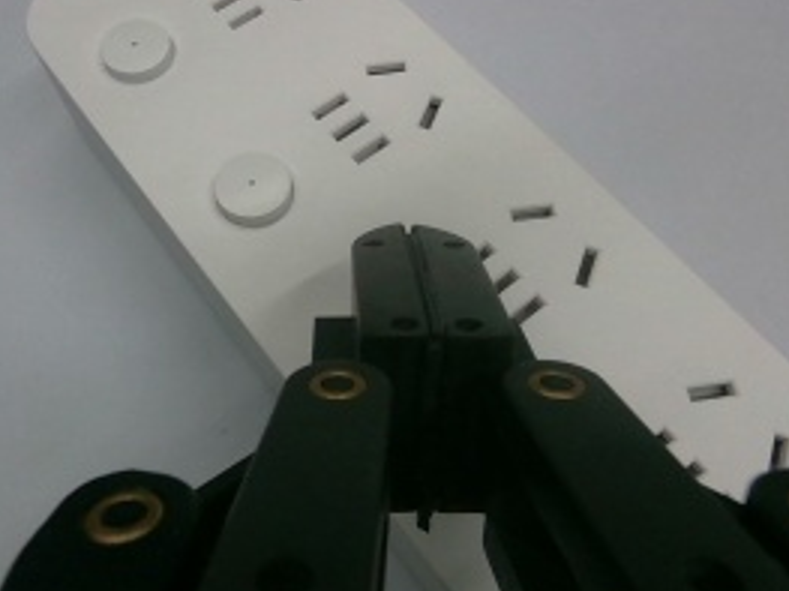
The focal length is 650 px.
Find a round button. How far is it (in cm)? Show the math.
Location: (253, 178)
Endpoints: (214, 190), (292, 190)
Size in pixels = 292 − 214 = 78 px
Real size ≈ 1.4 cm
Depth = focal length × real size / size in pixels = 650 × 1.4 / 78 = 11.7 cm
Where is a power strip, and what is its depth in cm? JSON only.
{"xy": [298, 127], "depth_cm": 12.3}
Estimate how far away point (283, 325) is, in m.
0.11
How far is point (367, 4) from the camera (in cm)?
13.4
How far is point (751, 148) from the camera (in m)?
0.16
